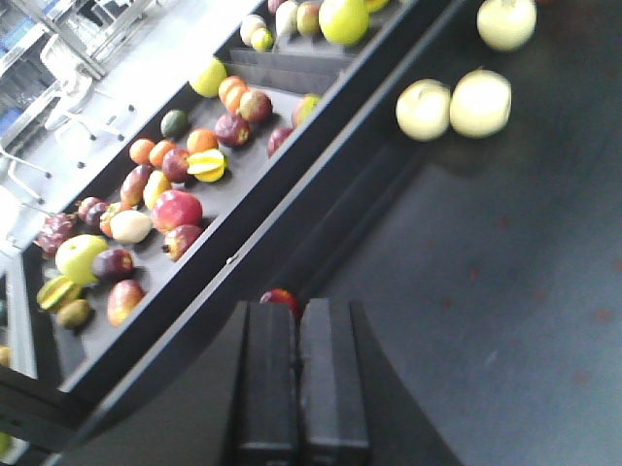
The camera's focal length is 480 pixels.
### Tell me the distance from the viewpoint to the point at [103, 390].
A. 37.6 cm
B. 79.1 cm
B

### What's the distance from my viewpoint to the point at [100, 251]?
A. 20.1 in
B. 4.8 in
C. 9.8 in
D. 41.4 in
D

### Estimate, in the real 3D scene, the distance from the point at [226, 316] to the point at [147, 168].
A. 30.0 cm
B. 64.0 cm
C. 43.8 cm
B

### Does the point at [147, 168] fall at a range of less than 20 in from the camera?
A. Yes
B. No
B

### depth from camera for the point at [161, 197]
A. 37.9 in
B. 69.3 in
A

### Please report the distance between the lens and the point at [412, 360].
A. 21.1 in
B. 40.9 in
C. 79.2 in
A

